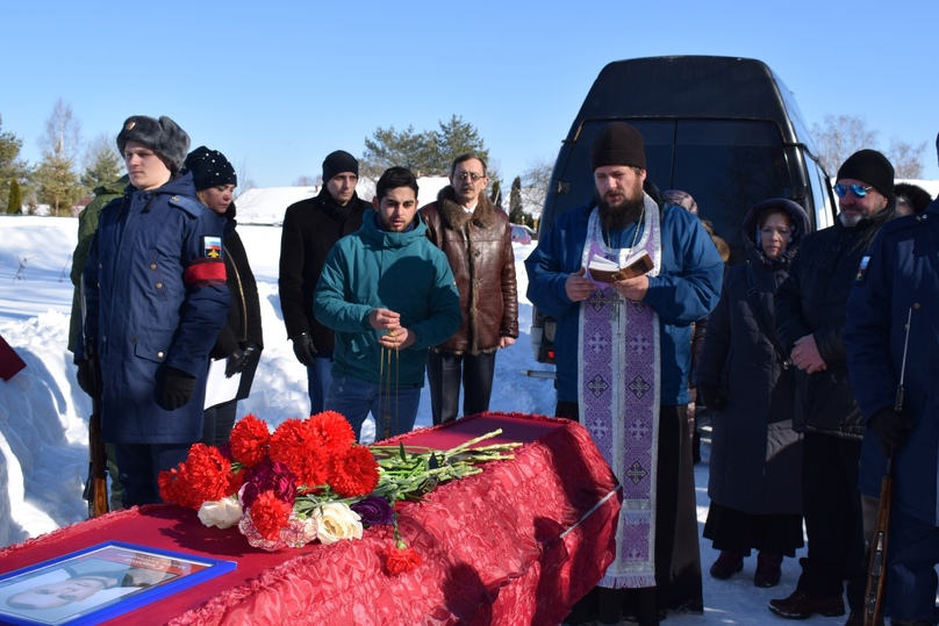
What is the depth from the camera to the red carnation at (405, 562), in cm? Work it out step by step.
Edges: (383, 560), (422, 560)
True size across the line of sight ≈ 9.4 cm
Size in the image = 422 - 383 = 39 px
Focal length ≈ 980 px
Distance = focal length × true size / size in the image = 980 × 9.4 / 39 = 236.2 cm
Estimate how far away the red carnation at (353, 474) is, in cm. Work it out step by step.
Edges: (353, 445), (353, 496)
True size across the line of sight ≈ 13.3 cm
Size in the image = 496 - 445 = 51 px
Distance = focal length × true size / size in the image = 980 × 13.3 / 51 = 255.6 cm
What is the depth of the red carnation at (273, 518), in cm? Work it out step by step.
Edges: (288, 502), (261, 537)
True size across the line of sight ≈ 10.1 cm
Size in the image = √((288 - 261)² + (537 - 502)²) = 44 px
Distance = focal length × true size / size in the image = 980 × 10.1 / 44 = 225.0 cm
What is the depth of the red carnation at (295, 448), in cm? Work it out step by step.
Edges: (298, 419), (298, 485)
True size across the line of sight ≈ 16.6 cm
Size in the image = 485 - 419 = 66 px
Distance = focal length × true size / size in the image = 980 × 16.6 / 66 = 246.5 cm
